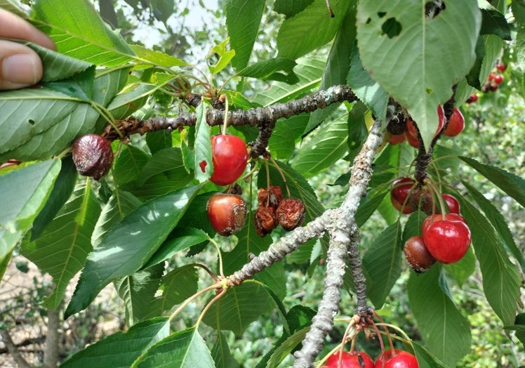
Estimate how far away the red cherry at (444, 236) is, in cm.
24.3
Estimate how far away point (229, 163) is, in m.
0.211
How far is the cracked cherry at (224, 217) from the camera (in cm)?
22.3
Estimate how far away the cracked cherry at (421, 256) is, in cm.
26.6
